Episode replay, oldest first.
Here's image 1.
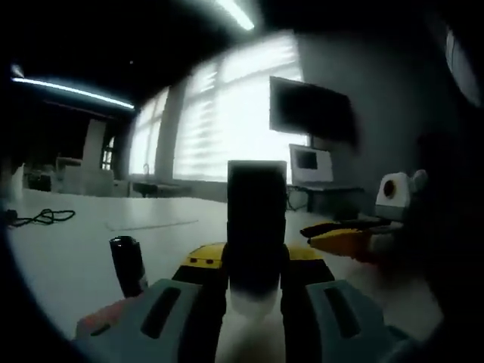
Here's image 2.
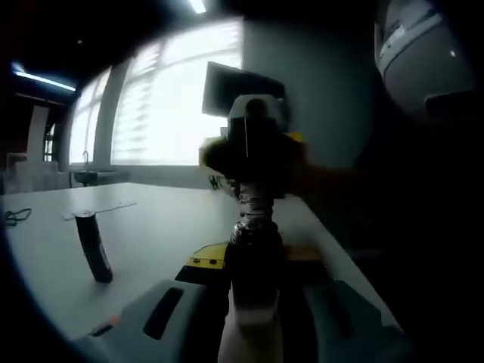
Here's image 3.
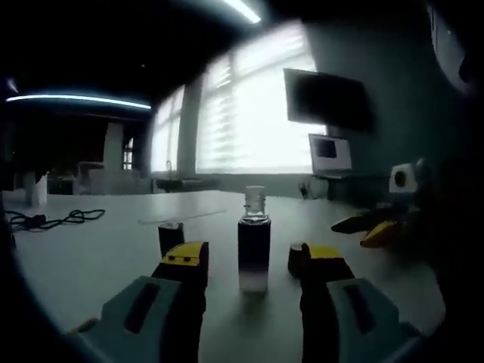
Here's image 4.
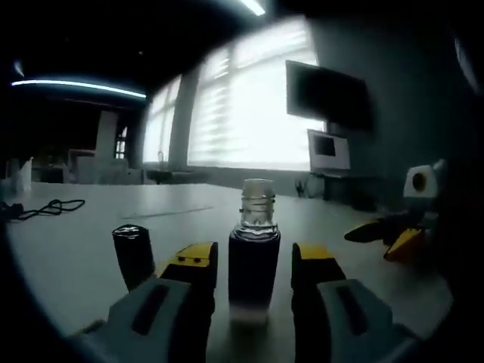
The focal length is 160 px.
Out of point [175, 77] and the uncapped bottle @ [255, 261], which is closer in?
uncapped bottle @ [255, 261]
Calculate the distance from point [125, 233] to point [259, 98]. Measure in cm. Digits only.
159
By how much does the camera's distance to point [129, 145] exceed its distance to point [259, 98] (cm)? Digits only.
284
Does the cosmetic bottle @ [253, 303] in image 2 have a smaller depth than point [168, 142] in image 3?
Yep.
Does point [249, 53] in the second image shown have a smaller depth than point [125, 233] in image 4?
Nope.
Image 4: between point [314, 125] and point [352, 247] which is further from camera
point [314, 125]
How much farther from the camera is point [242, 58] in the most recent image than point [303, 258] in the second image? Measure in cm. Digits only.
152
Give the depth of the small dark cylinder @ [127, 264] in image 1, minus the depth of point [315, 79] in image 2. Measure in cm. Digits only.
-101
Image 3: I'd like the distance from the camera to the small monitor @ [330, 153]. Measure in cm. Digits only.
89
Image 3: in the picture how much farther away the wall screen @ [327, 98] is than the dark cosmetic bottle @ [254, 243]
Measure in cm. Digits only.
68
